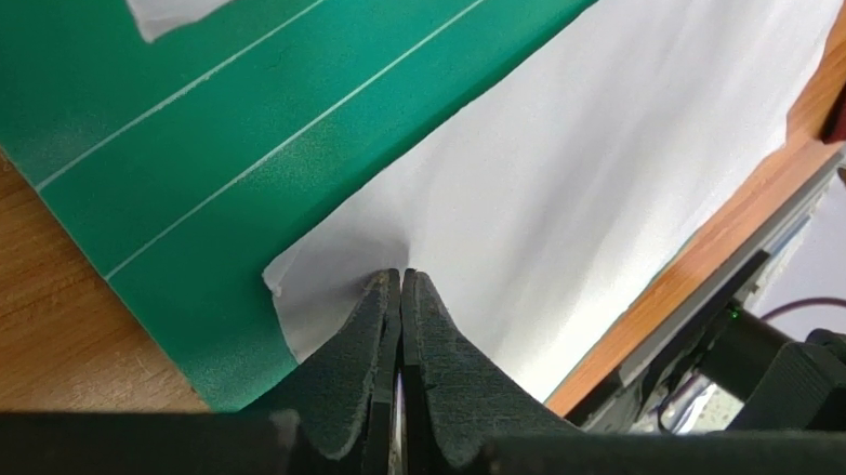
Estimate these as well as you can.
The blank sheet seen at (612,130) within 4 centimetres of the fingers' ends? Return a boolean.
False
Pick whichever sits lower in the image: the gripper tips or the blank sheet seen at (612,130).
The gripper tips
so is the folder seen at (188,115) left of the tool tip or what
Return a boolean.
True
